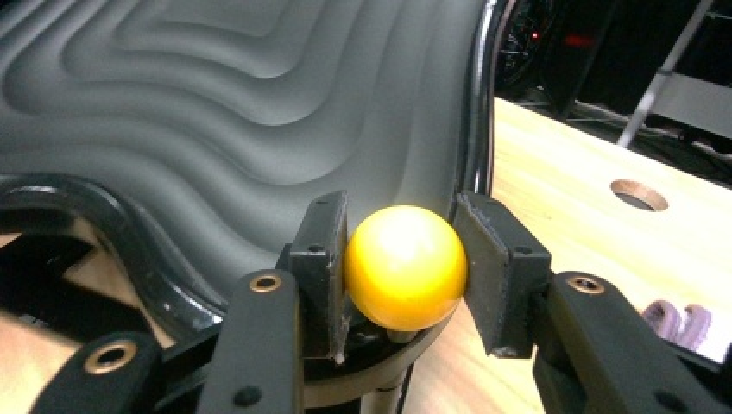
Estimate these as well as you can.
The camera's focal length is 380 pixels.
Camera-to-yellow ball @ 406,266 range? 8.5 cm
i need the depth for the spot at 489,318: 7.9 cm
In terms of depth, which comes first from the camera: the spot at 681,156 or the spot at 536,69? The spot at 681,156
